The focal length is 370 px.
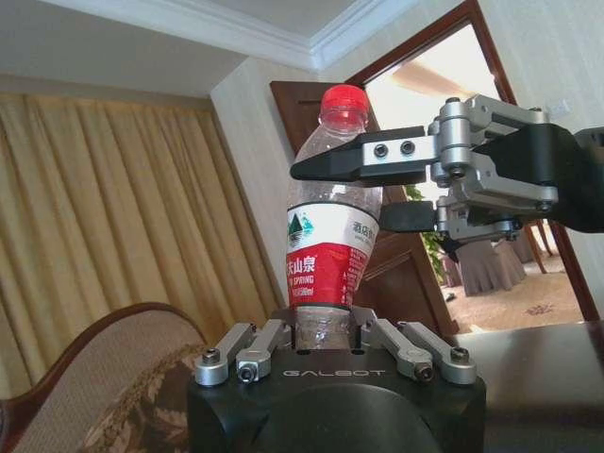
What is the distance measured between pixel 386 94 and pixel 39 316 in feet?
7.957

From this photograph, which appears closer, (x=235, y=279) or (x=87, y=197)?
(x=87, y=197)

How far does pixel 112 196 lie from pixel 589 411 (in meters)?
2.336

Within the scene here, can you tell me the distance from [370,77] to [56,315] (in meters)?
2.348

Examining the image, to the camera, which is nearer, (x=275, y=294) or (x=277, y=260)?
(x=277, y=260)

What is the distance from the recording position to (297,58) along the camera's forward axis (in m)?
2.584

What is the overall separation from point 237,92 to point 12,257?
1.490 meters

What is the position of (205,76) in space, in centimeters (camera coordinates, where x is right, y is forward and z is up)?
(-59.8, 225.6, 94.3)

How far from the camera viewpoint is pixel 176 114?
8.994 feet

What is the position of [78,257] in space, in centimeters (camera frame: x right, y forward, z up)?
(-119.1, 195.8, -13.6)

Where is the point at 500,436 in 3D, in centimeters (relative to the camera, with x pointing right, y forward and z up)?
(21.7, 40.5, -22.6)

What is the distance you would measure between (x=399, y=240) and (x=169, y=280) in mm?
1468

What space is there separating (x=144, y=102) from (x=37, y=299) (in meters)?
1.442

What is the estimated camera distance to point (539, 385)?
0.480 meters

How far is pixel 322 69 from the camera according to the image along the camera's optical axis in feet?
8.993

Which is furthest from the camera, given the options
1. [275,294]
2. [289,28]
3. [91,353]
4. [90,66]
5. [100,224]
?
[275,294]

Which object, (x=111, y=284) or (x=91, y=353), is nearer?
(x=91, y=353)

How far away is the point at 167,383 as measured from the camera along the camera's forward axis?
128.3cm

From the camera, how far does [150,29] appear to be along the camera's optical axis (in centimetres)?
170.0

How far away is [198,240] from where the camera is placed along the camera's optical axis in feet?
8.178

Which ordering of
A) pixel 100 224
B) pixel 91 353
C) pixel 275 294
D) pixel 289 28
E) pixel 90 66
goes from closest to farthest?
pixel 91 353 → pixel 90 66 → pixel 100 224 → pixel 289 28 → pixel 275 294

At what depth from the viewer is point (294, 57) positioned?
257.0 centimetres

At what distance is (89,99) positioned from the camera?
2.257 metres
